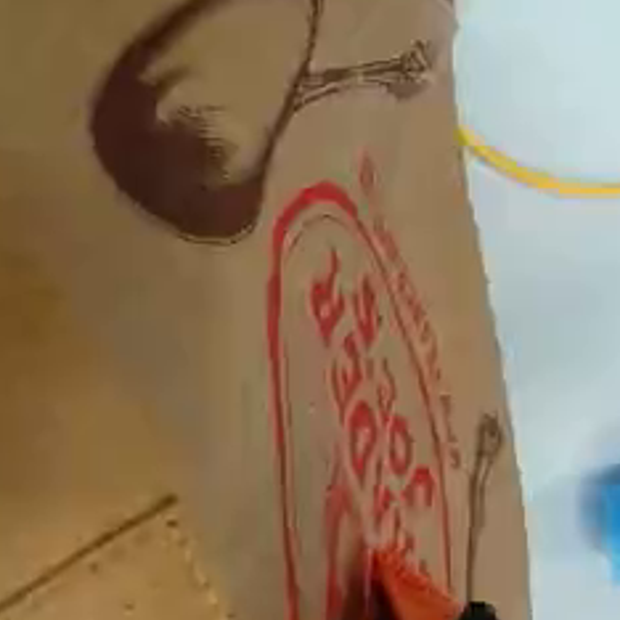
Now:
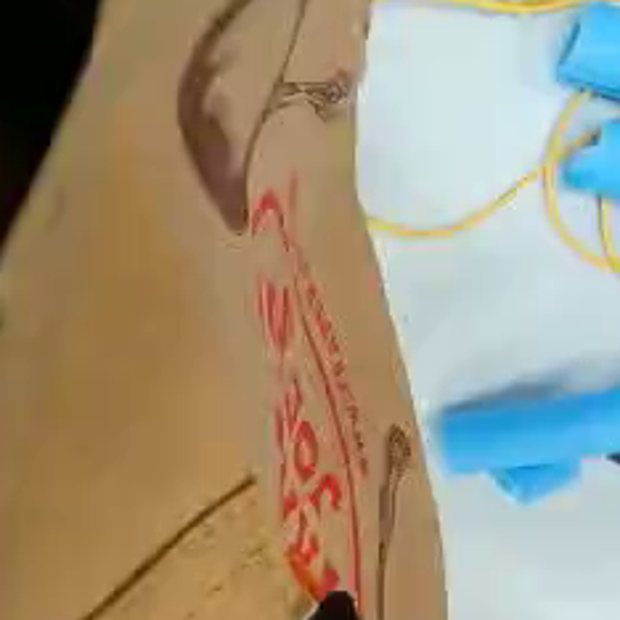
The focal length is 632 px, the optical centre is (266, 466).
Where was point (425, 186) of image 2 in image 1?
[612, 106]
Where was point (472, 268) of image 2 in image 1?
out of view
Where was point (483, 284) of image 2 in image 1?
out of view
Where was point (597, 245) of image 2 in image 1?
out of view
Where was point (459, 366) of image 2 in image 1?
out of view
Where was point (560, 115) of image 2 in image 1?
out of view
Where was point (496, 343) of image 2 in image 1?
out of view
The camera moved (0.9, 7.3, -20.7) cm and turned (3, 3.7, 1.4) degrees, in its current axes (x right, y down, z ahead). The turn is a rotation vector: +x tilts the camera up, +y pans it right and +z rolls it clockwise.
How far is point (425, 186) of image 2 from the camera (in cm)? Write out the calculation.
In image 1: (612, 106)
Lens distortion: small
Corrected for the turn = (612, 106) rotated by (-3, -3.7, -1.4) degrees = (544, 152)
Parallax in x = 544 - 425 = 119 px
Pixels from centre = 544 - 266 = 278 px
Depth = (focal length · move right - pixels from centre · move ahead) / parallax = (632 · 0.9 - 278 · (-20.7)) / 119 = (568.8 - (-5754.6)) / 119 = 6323.4 / 119 = 53.1 cm
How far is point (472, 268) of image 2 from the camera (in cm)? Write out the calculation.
In image 1: out of view, so can't triangulate
Depth by eye ≈ 55.0 cm
